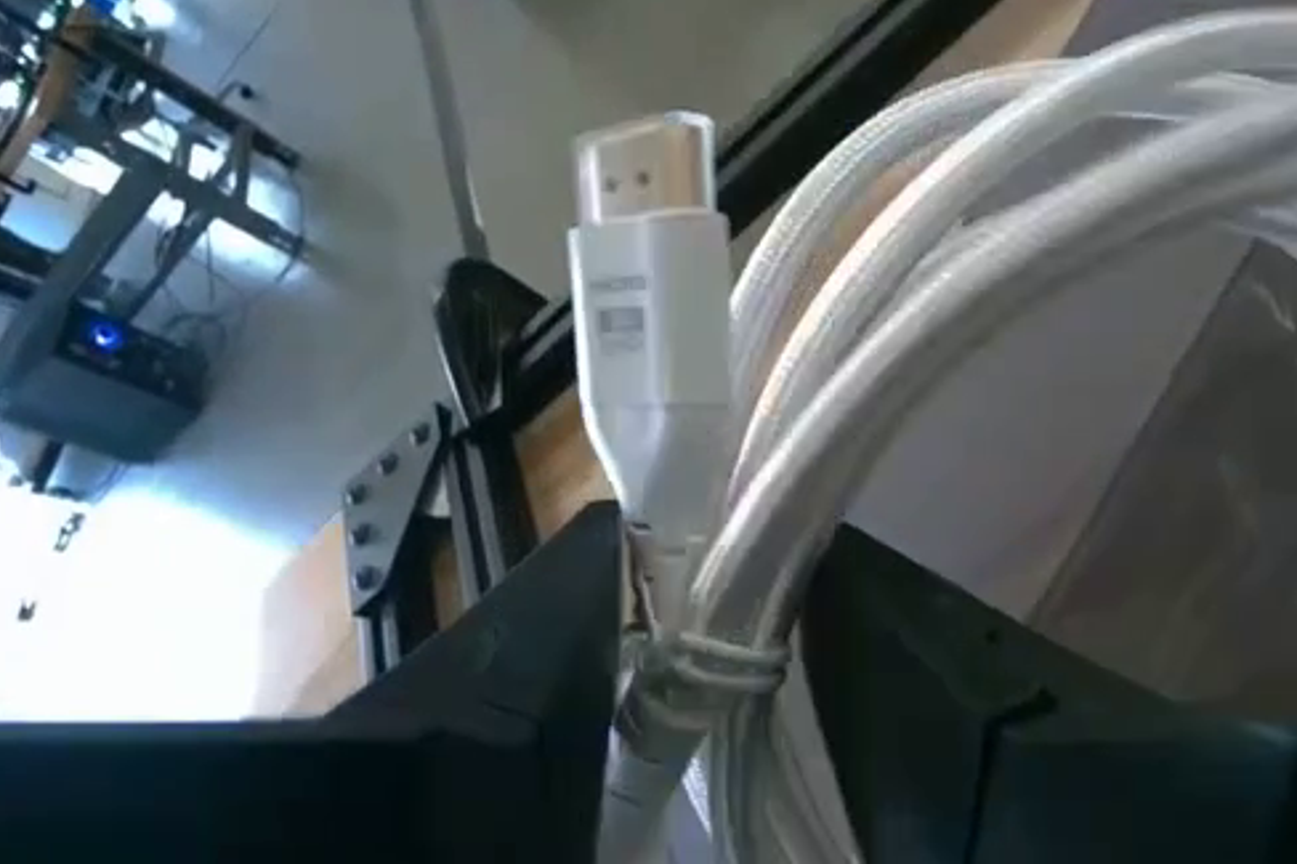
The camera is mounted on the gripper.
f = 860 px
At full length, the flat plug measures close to 53 mm.
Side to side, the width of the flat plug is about 17 mm.
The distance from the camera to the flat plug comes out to 89 mm.
